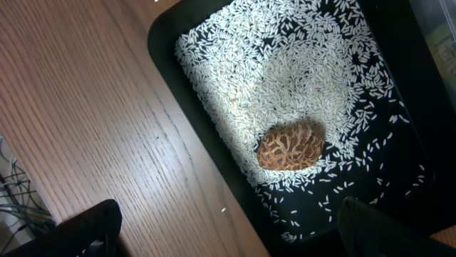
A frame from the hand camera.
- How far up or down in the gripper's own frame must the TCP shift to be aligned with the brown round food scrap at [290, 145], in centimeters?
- 3.3 centimeters down.
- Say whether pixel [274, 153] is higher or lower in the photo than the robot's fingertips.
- Higher.
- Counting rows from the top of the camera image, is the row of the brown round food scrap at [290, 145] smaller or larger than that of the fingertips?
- Smaller.
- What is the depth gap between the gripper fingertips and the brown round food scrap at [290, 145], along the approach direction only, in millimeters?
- 109 millimeters.
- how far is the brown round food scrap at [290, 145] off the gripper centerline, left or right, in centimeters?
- 5.5 centimeters to the right.
